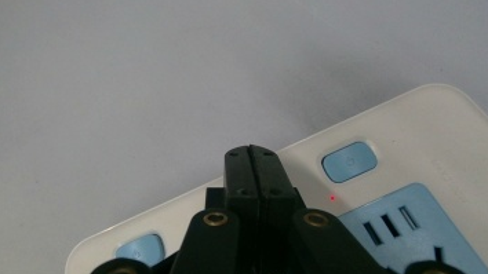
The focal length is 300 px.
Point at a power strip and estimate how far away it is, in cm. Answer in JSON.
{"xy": [418, 152], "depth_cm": 10.4}
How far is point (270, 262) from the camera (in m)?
0.076
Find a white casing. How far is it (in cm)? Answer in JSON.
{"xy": [440, 145], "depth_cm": 10.3}
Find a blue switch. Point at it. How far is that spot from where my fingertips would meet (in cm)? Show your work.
Where the fingertips would meet: pixel (241, 166), depth ~ 11.2 cm
Blue switch: pixel (350, 161), depth ~ 10.8 cm
Forward = object depth - fingertip depth = 10.8 - 11.2 = -0.4 cm
Right of the fingertips ~ 3.9 cm
Down from the fingertips ~ -0.2 cm
Distance = sqrt(forward**2 + right**2 + down**2) = sqrt((-0.4)**2 + 3.9**2 + (-0.2)**2) = 3.9 cm
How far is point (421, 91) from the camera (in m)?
0.112
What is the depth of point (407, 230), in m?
0.095
